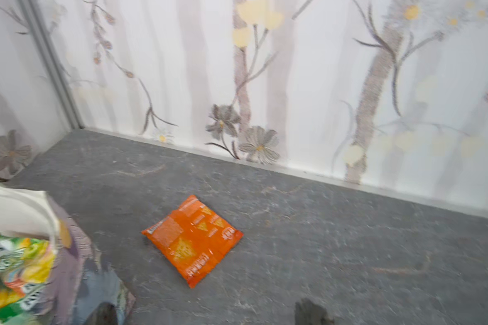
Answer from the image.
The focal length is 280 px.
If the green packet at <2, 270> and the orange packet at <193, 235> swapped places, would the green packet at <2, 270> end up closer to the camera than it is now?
no
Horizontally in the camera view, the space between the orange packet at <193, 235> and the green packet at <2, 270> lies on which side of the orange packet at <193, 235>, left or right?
left
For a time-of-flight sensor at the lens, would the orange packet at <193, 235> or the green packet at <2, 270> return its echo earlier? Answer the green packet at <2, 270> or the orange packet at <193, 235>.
the green packet
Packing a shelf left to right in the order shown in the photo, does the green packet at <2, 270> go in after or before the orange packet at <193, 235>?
before
